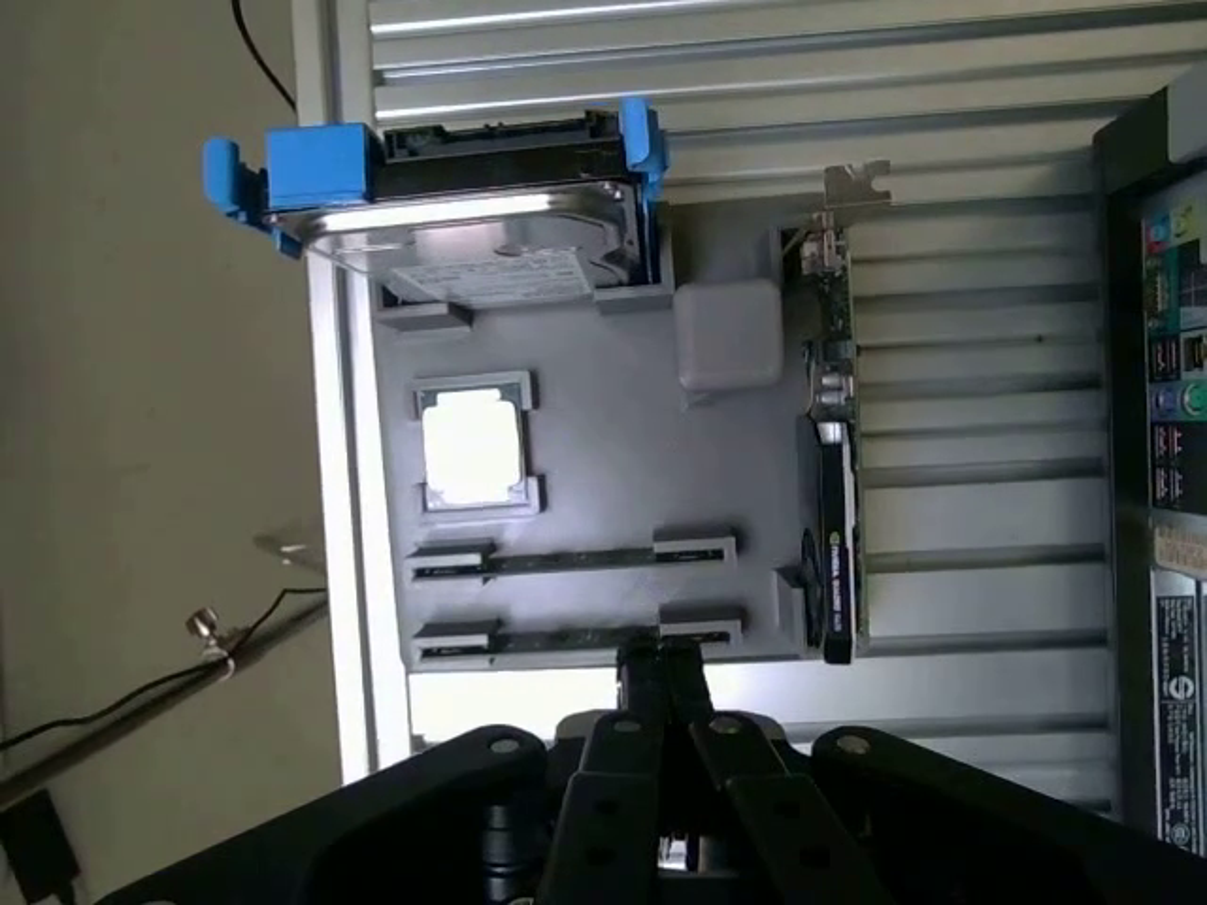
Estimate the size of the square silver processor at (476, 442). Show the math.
Actual span ≈ 6.5 cm
Edge pixels: (471, 375), (483, 520)
Span in the image = √((483 − 471)² + (520 − 375)²) = 145 px
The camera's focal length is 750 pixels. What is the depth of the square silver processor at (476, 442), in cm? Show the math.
Depth = focal length × actual span ÷ span in the image = 750 × 6.5 ÷ 145 = 33.6 cm
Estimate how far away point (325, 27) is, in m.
0.346
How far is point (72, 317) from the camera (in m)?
1.243
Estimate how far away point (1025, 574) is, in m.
0.336
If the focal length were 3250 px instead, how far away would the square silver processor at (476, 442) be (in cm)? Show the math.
Depth = focal length × actual span ÷ span in the image = 3250 × 6.5 ÷ 145 = 145.7 cm
